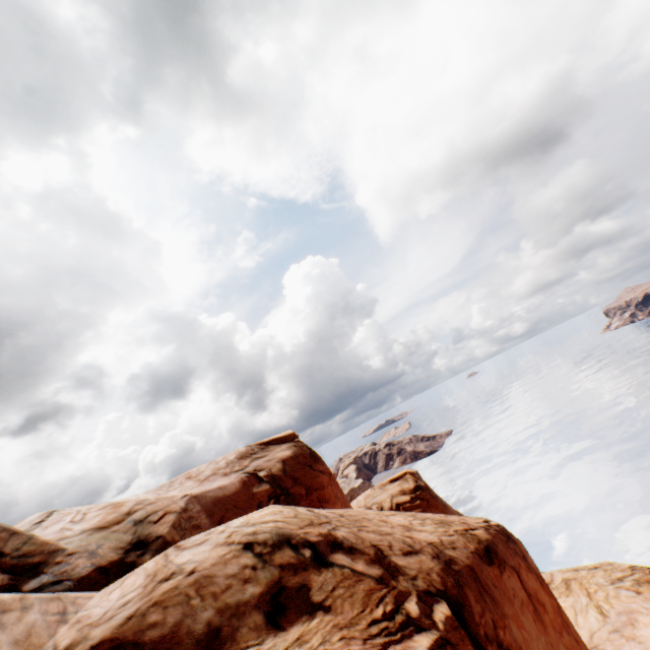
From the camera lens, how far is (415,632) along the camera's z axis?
224 inches

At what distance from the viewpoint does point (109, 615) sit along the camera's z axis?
565 centimetres

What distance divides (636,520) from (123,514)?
187ft

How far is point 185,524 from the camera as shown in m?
10.4

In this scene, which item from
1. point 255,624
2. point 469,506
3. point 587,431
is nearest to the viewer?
point 255,624

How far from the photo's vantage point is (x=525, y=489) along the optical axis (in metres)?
61.4

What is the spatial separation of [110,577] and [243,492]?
215 inches

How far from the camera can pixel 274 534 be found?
7.65 metres

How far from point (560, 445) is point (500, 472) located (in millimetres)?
14198

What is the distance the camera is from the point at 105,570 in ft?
26.4

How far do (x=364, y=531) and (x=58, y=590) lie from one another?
23.6ft

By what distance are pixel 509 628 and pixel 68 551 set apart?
11040mm

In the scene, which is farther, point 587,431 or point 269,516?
point 587,431

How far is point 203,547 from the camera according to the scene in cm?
721

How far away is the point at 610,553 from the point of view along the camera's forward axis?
1480 inches

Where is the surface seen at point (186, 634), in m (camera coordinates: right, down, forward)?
(-2.25, 5.03, 5.28)

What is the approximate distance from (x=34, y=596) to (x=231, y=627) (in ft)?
13.0

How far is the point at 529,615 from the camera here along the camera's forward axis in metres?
8.68

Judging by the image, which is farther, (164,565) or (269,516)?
(269,516)

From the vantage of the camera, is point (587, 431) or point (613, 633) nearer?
point (613, 633)

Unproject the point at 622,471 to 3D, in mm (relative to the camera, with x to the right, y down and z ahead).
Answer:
(46989, 23213, 51406)

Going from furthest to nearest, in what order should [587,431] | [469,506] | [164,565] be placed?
[587,431]
[469,506]
[164,565]

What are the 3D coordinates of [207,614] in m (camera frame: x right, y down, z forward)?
(-2.02, 4.99, 5.59)
